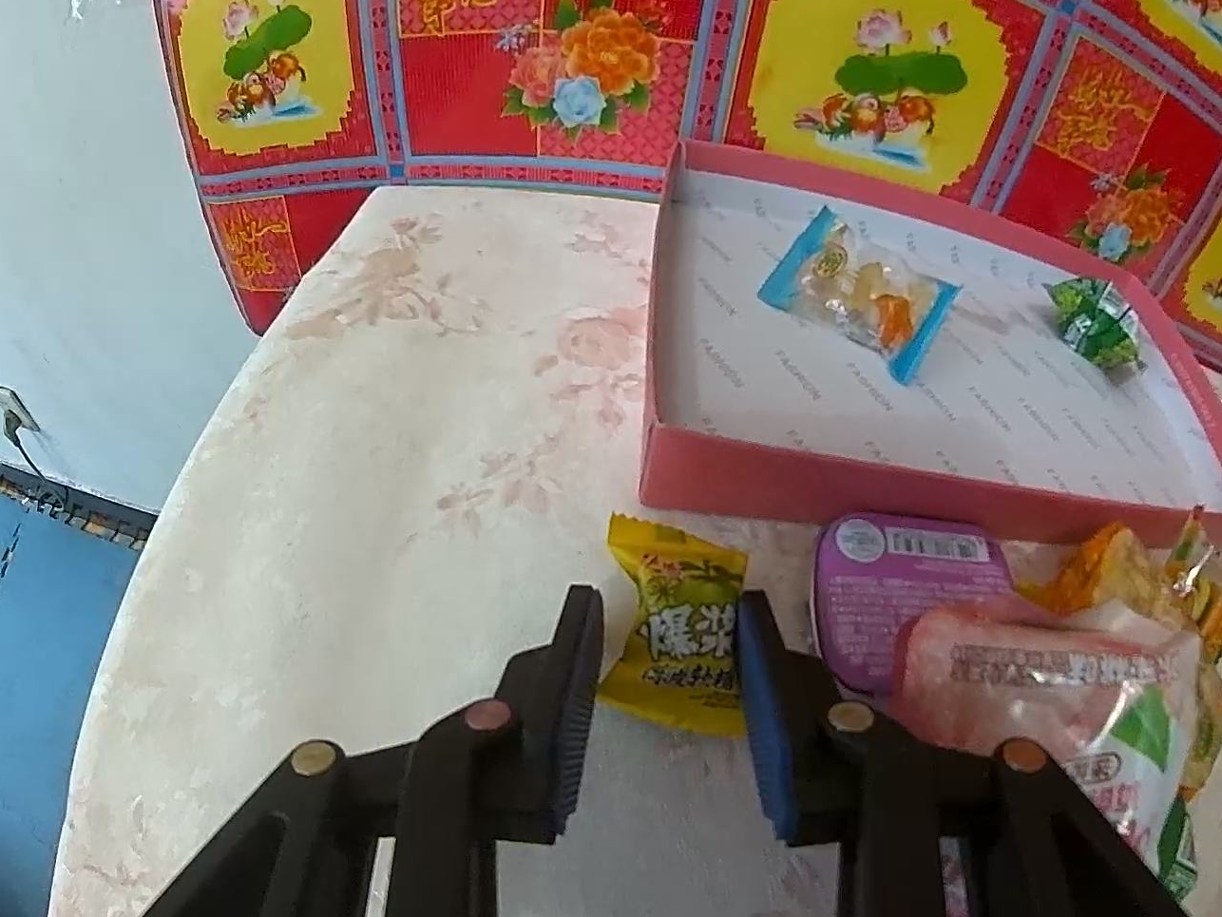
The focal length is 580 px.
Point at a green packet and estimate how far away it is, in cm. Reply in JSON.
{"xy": [1099, 325], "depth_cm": 21.5}
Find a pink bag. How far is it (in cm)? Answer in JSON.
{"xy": [1066, 672], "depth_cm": 8.5}
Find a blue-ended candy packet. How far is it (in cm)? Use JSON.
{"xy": [862, 292], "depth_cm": 20.0}
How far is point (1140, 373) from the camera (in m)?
0.238
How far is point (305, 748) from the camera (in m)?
0.064
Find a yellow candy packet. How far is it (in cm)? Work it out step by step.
Position in the image: (681, 629)
Endpoints: (670, 727), (679, 529)
Size in the image = √((679 - 670)² + (727 - 529)²) = 198 px
Physical size ≈ 4.3 cm
Distance = focal length × physical size / size in the image = 580 × 4.3 / 198 = 12.6 cm
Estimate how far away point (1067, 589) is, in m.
0.118
